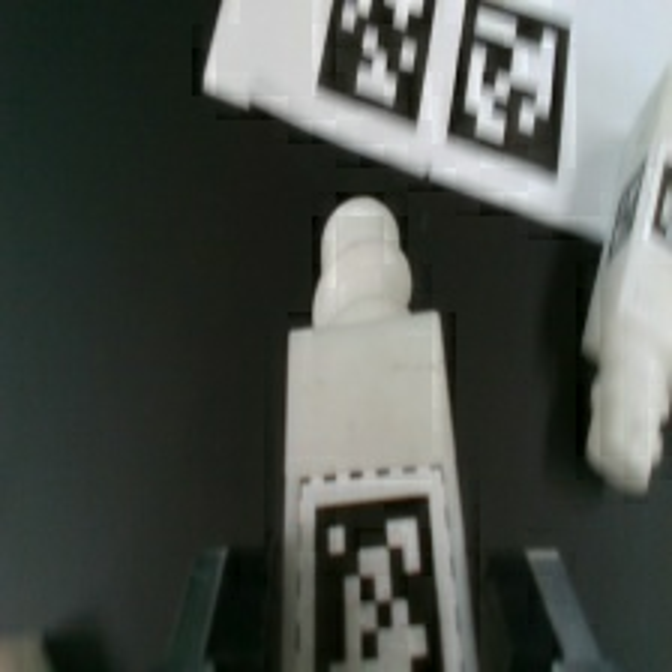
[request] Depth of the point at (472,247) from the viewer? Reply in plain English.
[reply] Its depth is about 7.9 inches.
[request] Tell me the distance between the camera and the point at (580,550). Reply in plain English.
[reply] I'd say 7.0 inches.
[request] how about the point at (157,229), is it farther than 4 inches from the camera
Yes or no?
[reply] yes
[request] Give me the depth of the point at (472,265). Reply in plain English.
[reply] 7.9 inches, roughly.
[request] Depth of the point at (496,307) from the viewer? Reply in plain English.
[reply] It's roughly 7.7 inches from the lens.
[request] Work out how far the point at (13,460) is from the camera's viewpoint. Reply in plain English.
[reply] Estimated at 7.7 inches.
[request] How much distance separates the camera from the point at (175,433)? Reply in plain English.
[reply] It's roughly 7.6 inches from the lens.
